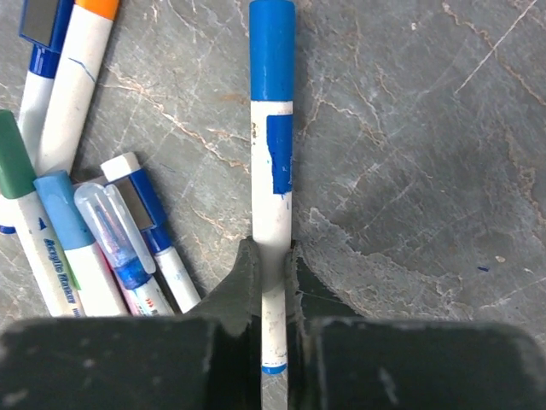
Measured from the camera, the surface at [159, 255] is 15.2 centimeters away.
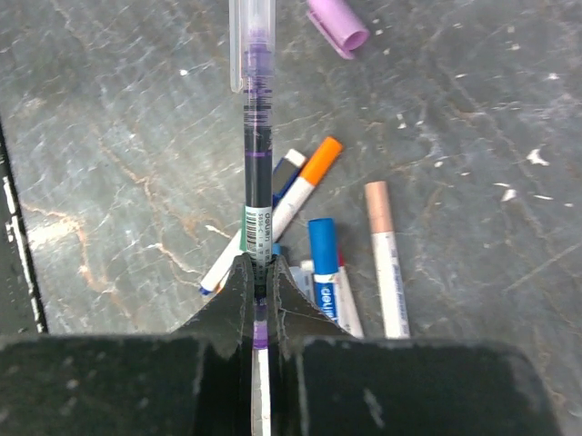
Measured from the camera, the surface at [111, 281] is 27.8 centimeters away.
